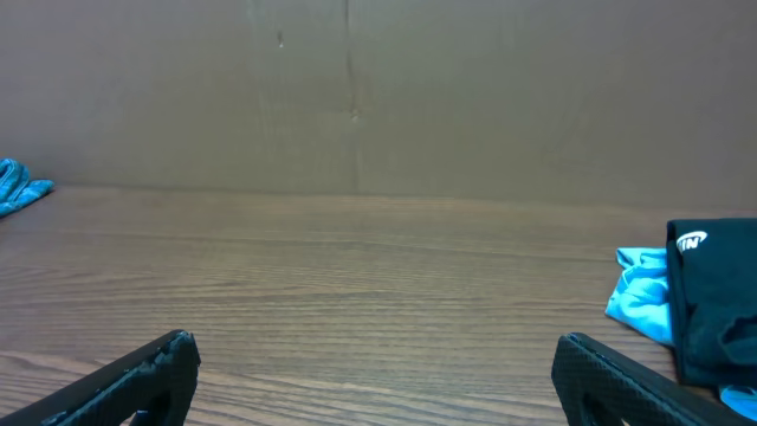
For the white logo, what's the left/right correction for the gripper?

11 inches to the right

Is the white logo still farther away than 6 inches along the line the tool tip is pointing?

yes

